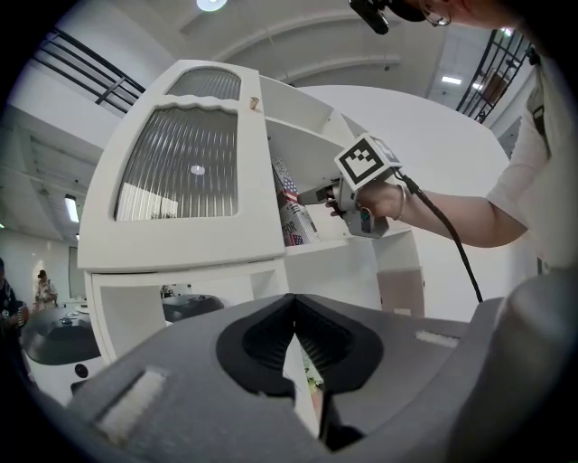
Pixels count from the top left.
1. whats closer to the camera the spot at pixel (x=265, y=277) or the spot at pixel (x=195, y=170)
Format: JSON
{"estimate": "spot at pixel (x=195, y=170)"}
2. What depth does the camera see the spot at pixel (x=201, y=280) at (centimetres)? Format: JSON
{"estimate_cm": 14.6}
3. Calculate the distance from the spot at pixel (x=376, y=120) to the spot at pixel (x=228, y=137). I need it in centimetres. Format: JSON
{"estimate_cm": 95.6}
